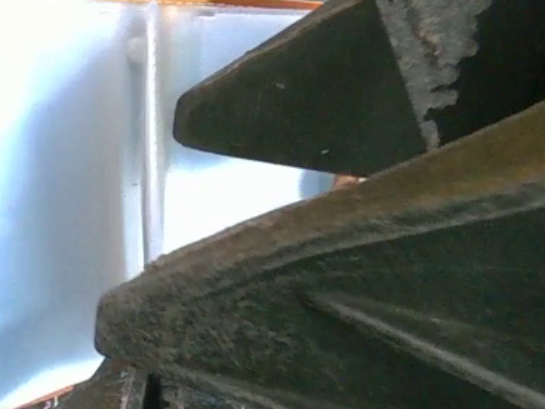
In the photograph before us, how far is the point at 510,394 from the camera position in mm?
86

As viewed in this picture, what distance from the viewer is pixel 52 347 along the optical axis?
155 millimetres

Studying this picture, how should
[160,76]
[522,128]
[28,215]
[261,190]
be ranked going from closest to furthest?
[522,128]
[28,215]
[160,76]
[261,190]

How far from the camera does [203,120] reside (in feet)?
0.53

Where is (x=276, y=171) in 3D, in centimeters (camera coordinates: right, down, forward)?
(0.0, -1.0, 20.6)

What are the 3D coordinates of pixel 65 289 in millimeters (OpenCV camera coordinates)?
(-53, 22, 157)

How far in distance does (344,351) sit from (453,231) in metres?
0.02

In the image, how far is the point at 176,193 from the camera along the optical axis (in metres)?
0.18

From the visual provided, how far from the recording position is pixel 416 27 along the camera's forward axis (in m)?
0.15

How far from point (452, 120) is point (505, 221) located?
0.09 m

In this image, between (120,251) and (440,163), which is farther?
(120,251)

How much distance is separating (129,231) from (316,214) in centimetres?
9.8

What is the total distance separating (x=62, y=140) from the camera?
0.15 meters

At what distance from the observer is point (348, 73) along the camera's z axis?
154mm

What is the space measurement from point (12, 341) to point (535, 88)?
0.438ft

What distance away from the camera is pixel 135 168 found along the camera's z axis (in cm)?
16.9

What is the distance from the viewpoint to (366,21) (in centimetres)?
14.7

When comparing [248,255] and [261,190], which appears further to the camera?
[261,190]

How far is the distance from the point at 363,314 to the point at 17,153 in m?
0.09

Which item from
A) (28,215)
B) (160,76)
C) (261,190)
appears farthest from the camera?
(261,190)

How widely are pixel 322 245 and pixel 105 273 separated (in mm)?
100

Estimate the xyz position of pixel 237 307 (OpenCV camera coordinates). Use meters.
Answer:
(-0.005, 0.014, 0.090)
